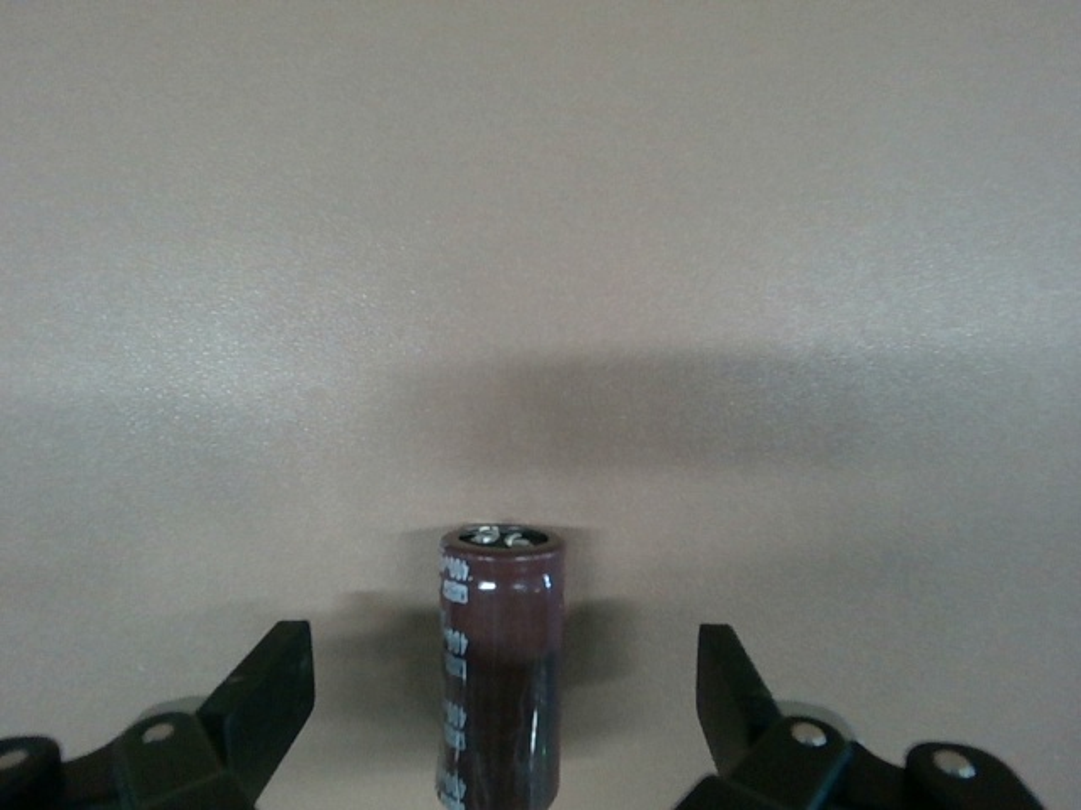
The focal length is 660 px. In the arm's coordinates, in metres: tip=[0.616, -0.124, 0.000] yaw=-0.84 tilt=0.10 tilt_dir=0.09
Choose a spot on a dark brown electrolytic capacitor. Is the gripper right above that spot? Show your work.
Dark brown electrolytic capacitor: at (500, 674)
Spot straight below the gripper: (504, 659)
Offset right in the image: about 0.000 m
Offset up in the image: about 0.006 m (as if seen from straight overhead; perspective puts the point's pixel below the landing spot)
Image right, in the arm's axes = (cos(yaw), sin(yaw)) = (cos(-0.84), sin(-0.84)) = (0.667, -0.745)
Image up, in the arm's axes = (-sin(yaw), cos(yaw)) = (0.745, 0.667)
Move = offset right * image right + offset up * image up = 0.000 * (0.667, -0.745) + 0.006 * (0.745, 0.667) = (0.004, 0.004) m
Target = tip + move = (0.616, -0.124) + (0.004, 0.004) = (0.620, -0.120) m
Distance to move = sqrt(0.004^2 + 0.004^2) = 0.006 m
Lined up (within 0.02 m)? 0.006 < 0.02, so yes
